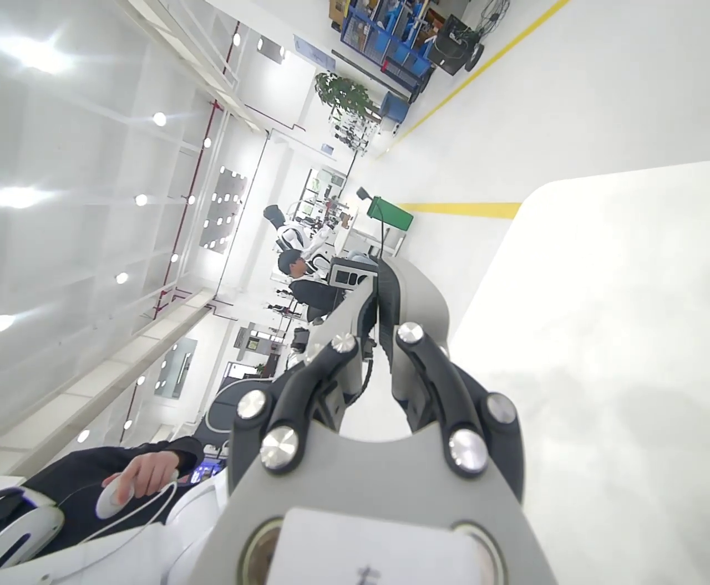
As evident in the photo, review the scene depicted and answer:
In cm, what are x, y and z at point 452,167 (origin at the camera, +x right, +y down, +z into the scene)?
(73.0, -102.3, 236.0)

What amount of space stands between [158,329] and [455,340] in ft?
25.717

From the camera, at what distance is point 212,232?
266.16 inches

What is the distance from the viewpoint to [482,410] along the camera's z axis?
0.068 metres

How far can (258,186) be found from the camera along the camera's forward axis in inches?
260.36

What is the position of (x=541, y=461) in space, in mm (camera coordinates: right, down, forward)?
(186, 213, 279)

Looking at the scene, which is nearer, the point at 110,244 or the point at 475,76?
the point at 475,76

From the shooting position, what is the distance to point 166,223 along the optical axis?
581.7 centimetres

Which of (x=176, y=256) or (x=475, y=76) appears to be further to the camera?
(x=176, y=256)

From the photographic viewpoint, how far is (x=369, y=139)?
5751 mm

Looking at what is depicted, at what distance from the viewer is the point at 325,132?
6.326m

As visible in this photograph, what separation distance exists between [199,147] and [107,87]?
2330mm

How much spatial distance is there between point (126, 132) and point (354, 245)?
4.773m

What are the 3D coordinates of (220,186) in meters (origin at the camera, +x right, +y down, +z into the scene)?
(-4.122, -2.309, 6.518)

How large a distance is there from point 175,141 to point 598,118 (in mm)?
7036

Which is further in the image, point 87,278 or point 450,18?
point 87,278

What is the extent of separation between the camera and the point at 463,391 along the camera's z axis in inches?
2.69

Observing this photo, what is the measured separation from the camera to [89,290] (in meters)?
4.464

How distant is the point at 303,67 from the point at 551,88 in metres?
6.402

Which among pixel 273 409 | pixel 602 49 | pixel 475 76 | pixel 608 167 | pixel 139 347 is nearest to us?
pixel 273 409

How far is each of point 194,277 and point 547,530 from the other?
8.521 metres

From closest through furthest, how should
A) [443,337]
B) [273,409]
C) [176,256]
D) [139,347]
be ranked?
[273,409]
[443,337]
[139,347]
[176,256]

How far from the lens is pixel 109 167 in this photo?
414.1cm
